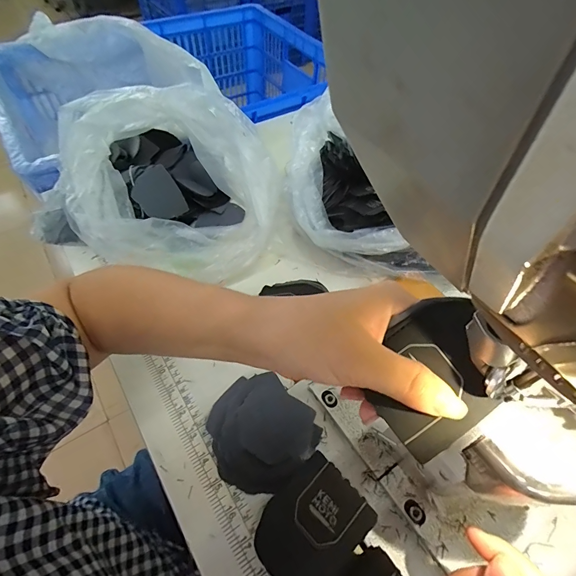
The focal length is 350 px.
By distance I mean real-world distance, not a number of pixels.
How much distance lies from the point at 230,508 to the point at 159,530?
0.167m

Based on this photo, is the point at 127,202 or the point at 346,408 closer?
the point at 346,408

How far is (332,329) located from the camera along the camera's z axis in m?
0.171

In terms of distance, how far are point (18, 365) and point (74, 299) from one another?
0.064 m

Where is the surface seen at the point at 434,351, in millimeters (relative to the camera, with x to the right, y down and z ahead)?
(73, 32, 178)

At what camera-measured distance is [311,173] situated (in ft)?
1.407

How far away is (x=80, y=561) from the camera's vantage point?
238 millimetres

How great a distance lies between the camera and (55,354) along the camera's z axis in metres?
0.237

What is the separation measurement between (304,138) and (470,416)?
38.2 centimetres

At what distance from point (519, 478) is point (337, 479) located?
127 millimetres

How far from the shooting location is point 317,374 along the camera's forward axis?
0.568ft

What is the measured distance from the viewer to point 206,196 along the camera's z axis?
19.88 inches

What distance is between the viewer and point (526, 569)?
0.597 ft

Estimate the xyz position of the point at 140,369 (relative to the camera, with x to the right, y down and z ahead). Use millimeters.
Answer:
(-153, 84, 366)

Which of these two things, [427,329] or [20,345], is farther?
[20,345]

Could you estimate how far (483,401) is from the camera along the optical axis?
0.168 meters

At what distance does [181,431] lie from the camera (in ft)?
1.099

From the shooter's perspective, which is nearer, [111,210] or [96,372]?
[111,210]

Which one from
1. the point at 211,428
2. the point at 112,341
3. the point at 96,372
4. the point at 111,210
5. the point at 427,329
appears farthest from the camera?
the point at 96,372

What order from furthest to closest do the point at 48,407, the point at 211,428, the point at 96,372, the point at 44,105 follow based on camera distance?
1. the point at 96,372
2. the point at 44,105
3. the point at 211,428
4. the point at 48,407

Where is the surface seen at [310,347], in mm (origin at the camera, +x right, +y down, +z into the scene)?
(11, 29, 172)

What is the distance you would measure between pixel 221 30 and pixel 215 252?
0.807 meters

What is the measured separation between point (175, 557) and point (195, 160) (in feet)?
1.666
